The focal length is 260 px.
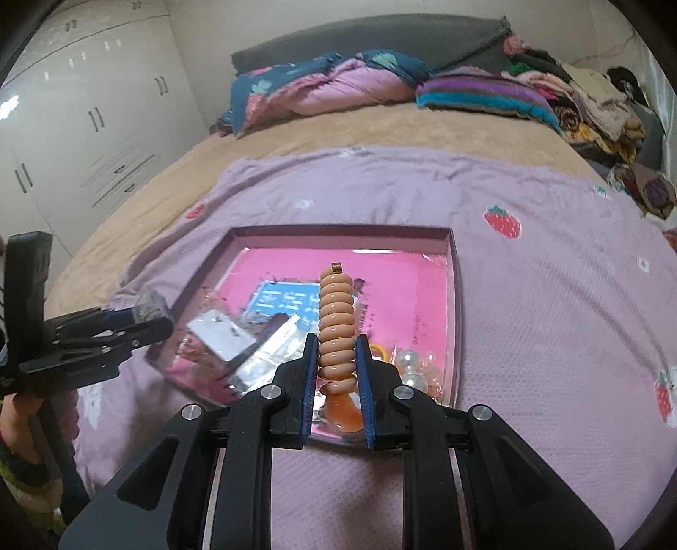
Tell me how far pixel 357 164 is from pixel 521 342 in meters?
0.430

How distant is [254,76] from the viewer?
0.974 metres

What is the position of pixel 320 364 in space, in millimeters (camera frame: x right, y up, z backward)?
(-7, -40, -114)

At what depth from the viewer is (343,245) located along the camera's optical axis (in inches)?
12.71

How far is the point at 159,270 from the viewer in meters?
0.377

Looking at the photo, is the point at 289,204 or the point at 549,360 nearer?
the point at 549,360

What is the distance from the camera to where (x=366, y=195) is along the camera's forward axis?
0.402 m

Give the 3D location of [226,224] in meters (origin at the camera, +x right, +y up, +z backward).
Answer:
(-0.192, 0.094, -0.417)

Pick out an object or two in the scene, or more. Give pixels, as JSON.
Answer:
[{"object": "orange spiral hair tie", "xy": [335, 322]}]

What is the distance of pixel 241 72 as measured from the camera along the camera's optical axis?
1.561 metres

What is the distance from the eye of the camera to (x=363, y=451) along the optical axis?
0.535 feet

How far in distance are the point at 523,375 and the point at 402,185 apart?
0.340m

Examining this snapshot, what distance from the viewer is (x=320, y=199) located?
415 millimetres

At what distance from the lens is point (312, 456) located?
16.7cm

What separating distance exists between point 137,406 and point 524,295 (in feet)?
1.488

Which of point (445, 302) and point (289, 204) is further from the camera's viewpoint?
point (289, 204)

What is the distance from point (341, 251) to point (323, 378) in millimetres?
228

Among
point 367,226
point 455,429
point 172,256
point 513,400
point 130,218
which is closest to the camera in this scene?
point 455,429
